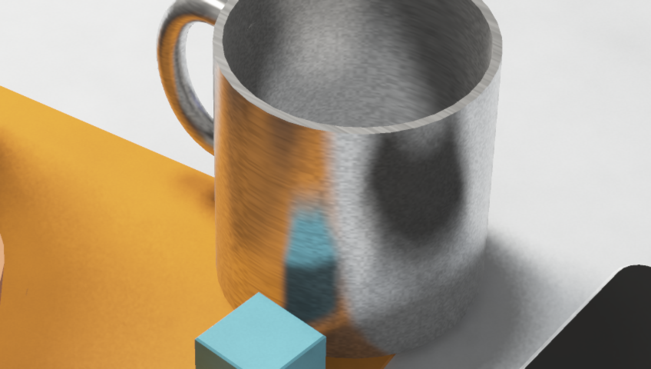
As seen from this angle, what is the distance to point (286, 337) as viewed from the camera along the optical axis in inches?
29.27

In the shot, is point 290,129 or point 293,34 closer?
point 290,129

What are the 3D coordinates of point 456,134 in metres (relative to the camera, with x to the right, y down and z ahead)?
(0.039, -0.015, 0.729)

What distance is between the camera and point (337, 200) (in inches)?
28.83

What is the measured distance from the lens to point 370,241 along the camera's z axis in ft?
2.440

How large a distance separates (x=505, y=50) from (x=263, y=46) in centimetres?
14.3

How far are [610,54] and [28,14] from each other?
0.715ft

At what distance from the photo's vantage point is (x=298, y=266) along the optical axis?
0.755 m

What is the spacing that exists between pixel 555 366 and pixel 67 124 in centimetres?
20.4

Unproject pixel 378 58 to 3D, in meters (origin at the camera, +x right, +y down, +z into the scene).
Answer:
(0.018, -0.042, 0.805)

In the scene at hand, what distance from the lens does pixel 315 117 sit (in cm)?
82.1

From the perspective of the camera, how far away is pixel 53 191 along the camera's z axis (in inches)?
32.85

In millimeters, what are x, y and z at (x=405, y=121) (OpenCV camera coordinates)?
(27, -21, 819)

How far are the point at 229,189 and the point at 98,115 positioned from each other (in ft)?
0.399

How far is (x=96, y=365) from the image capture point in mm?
773

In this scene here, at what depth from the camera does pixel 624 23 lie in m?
0.914

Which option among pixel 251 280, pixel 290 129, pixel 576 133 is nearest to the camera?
pixel 290 129

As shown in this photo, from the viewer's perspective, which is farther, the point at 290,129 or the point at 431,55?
the point at 431,55

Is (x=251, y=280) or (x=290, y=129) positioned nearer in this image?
(x=290, y=129)

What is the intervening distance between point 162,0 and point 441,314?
0.204 meters

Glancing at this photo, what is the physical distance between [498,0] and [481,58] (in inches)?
6.25

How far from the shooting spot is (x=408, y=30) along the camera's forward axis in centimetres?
79.3

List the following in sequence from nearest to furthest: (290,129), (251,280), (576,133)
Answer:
1. (290,129)
2. (251,280)
3. (576,133)
